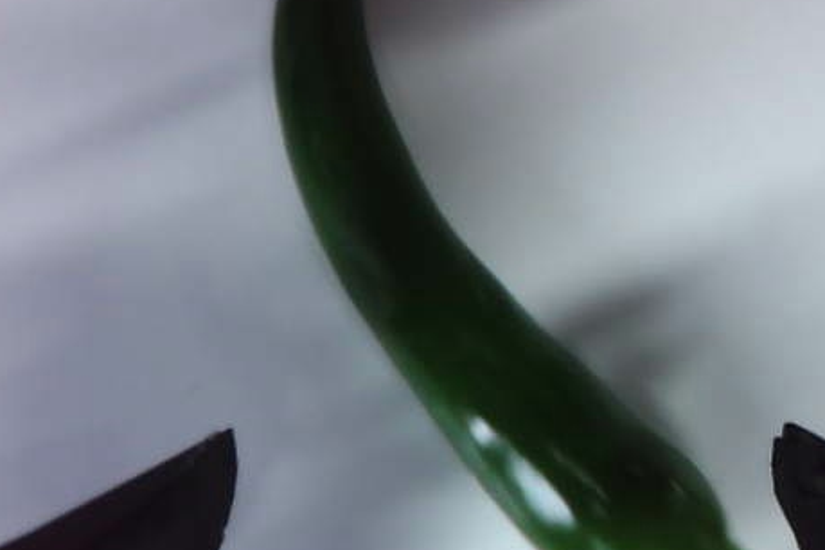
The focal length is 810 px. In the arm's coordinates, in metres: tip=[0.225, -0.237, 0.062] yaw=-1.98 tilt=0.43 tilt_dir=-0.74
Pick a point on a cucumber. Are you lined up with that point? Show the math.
Cucumber: at (443, 290)
Going straight down, the gripper lands at: (506, 453)
Offset right in the picture: about -0.010 m
Offset up in the picture: about 0.027 m
Picture right, in the arm's axes = (cos(yaw), sin(yaw)) = (cos(-1.98), sin(-1.98)) = (-0.398, -0.917)
Picture up, in the arm's axes = (-sin(yaw), cos(yaw)) = (0.917, -0.398)
Move = offset right * picture right + offset up * picture up = -0.010 * (-0.398, -0.917) + 0.027 * (0.917, -0.398) = (0.029, -0.002) m
Goal = tip + move = (0.225, -0.237) + (0.029, -0.002) = (0.254, -0.239) m
Distance to move = sqrt(0.029^2 + (-0.002)^2) = 0.029 m
Lined up (within 0.02 m)? 0.029 >= 0.02, so no
